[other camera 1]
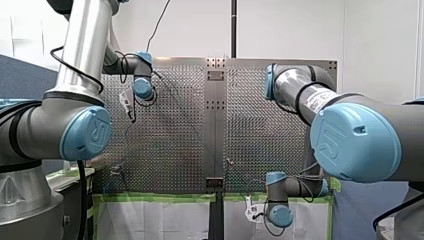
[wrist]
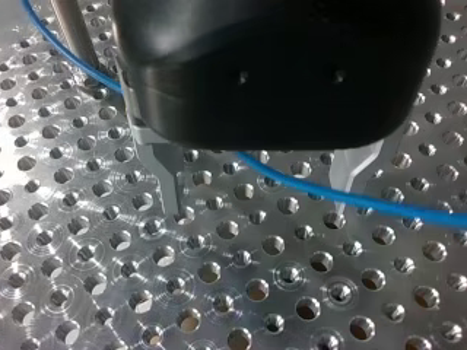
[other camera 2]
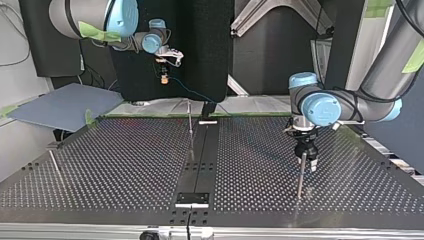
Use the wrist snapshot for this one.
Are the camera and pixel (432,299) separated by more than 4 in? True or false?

true

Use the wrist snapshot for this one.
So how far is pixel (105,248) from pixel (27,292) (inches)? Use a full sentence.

A straight line from pixel (105,248) to pixel (27,292) would be 1.3 in long.

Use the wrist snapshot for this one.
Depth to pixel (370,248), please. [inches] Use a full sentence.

Relative to the camera, pixel (370,248) sits at a depth of 7.0 in.

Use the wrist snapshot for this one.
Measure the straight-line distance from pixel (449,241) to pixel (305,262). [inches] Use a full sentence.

The distance of pixel (449,241) from pixel (305,262) is about 2.3 in.

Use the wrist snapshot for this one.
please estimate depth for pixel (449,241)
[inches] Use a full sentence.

The distance between the lens and pixel (449,241) is 7.1 in.

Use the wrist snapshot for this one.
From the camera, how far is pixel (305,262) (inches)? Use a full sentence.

Pixel (305,262) lies at roughly 6.9 in from the camera.

